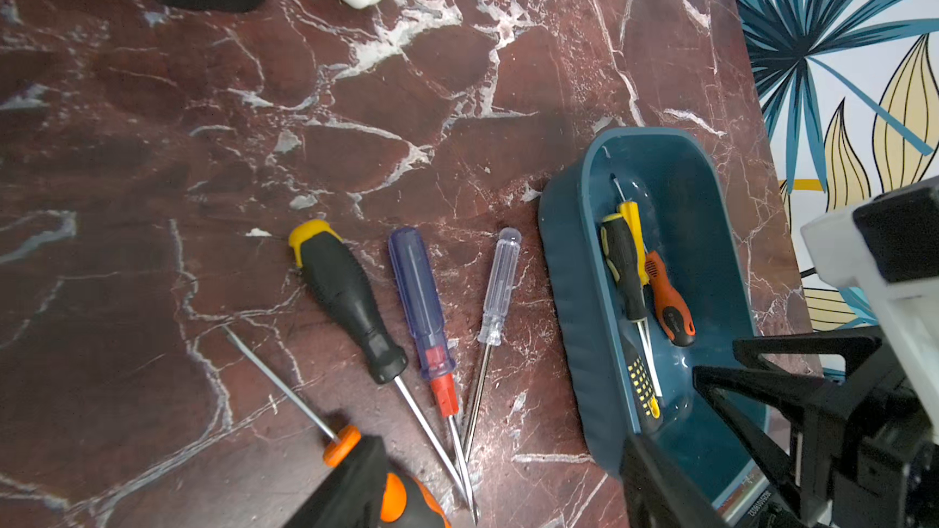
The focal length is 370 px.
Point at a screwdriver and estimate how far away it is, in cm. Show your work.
Pixel: (414, 278)
Opposite edges: (401, 228), (477, 523)
Apparent span = √((477 − 401)² + (523 − 228)²) = 305 px
True span ≈ 17.1 cm
Depth = focal length × true span / apparent span = 370 × 17.1 / 305 = 20.7 cm
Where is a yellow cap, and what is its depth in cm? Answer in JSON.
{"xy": [306, 231], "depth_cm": 17.7}
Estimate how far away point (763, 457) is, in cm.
19.6
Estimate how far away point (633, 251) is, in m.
0.299
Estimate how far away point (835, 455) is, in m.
0.155
